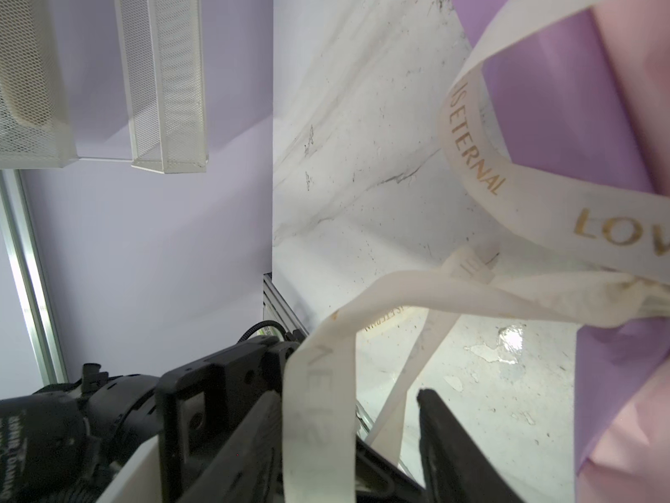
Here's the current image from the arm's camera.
true distance point column 255, row 433 to point column 545, row 334 - 17 cm
closest between point column 266, row 426 and point column 545, row 334 - Point column 266, row 426
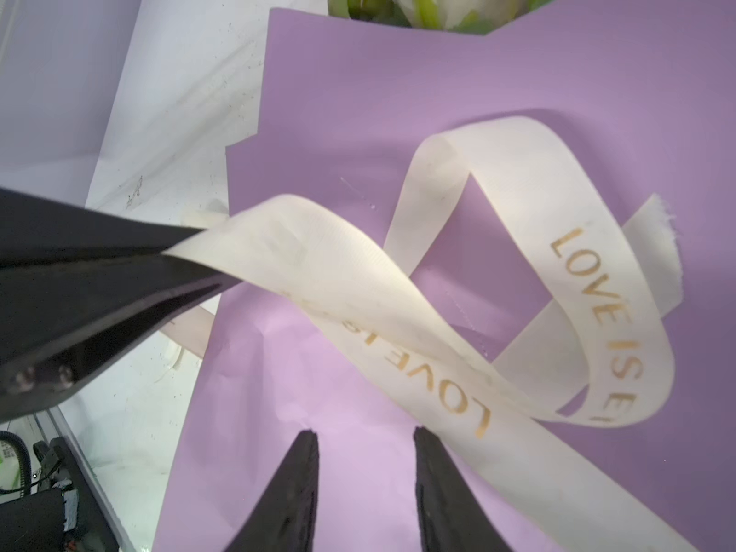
true distance point column 12, row 70 to point column 66, row 36 - 9 cm
closest between point column 66, row 36 and point column 602, row 24 - Point column 602, row 24
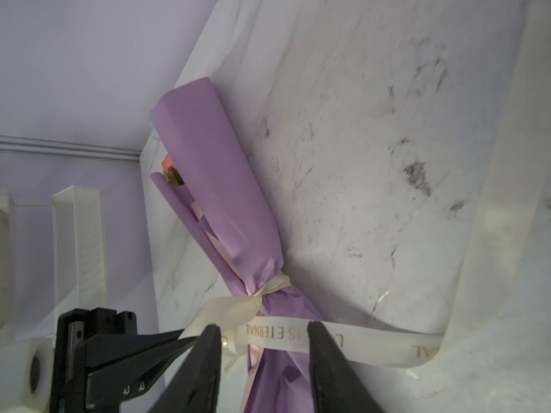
true distance point column 479, row 348 to point column 472, row 358 - 1 cm
closest between point column 479, row 348 and point column 180, row 42 - Point column 479, row 348
